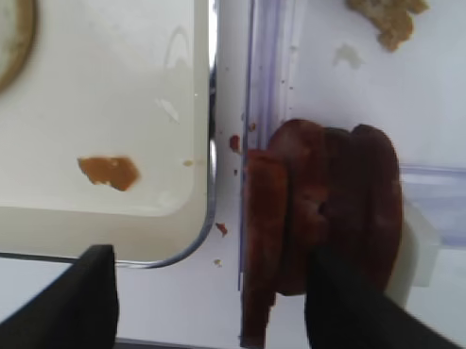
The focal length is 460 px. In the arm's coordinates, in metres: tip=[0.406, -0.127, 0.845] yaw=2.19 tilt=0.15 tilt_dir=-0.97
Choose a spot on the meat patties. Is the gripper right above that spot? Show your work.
Meat patties: pixel (320, 220)
Where the gripper would land: (240, 164)
Error right in the picture ≈ 0.028 m
Error up in the picture ≈ 0.007 m, ignoring height (the point only appears below the landing spot because of the viewpoint)
Picture right, in the arm's axes = (cos(yaw), sin(yaw)) = (cos(2.19), sin(2.19)) = (-0.580, 0.814)
Picture up, in the arm's axes = (-sin(yaw), cos(yaw)) = (-0.814, -0.580)
Move = error right × picture right + error up × picture up = 0.028 × (-0.580, 0.814) + 0.007 × (-0.814, -0.580) = (-0.022, 0.019) m
Goal = tip + move = (0.406, -0.127) + (-0.022, 0.019) = (0.384, -0.108) m
Distance to move = √((-0.022)² + 0.019²) = 0.029 m
Lined up (within 0.02 m)? 0.029 ≥ 0.02, so no
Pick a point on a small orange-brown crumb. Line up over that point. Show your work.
Small orange-brown crumb: pixel (108, 171)
Where the gripper would land: (240, 164)
Error right in the picture ≈ -0.056 m
Error up in the picture ≈ -0.006 m
Picture right, in the arm's axes = (cos(yaw), sin(yaw)) = (cos(2.19), sin(2.19)) = (-0.580, 0.814)
Picture up, in the arm's axes = (-sin(yaw), cos(yaw)) = (-0.814, -0.580)
Move = error right × picture right + error up × picture up = -0.056 × (-0.580, 0.814) + (-0.006) × (-0.814, -0.580) = (0.037, -0.042) m
Goal = tip + move = (0.406, -0.127) + (0.037, -0.042) = (0.443, -0.169) m
Distance to move = √(0.037² + (-0.042)²) = 0.056 m
Lined up to begin with (within 0.02 m)? 0.056 ≥ 0.02, so no
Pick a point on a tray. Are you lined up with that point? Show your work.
Tray: pixel (97, 217)
Where the gripper would land: (240, 164)
Error right in the picture ≈ -0.062 m
Error up in the picture ≈ -0.028 m
Picture right, in the arm's axes = (cos(yaw), sin(yaw)) = (cos(2.19), sin(2.19)) = (-0.580, 0.814)
Picture up, in the arm's axes = (-sin(yaw), cos(yaw)) = (-0.814, -0.580)
Move = error right × picture right + error up × picture up = -0.062 × (-0.580, 0.814) + (-0.028) × (-0.814, -0.580) = (0.059, -0.034) m
Goal = tip + move = (0.406, -0.127) + (0.059, -0.034) = (0.465, -0.161) m
Distance to move = √(0.059² + (-0.034)²) = 0.068 m
Lined up (within 0.02 m)? 0.068 ≥ 0.02, so no
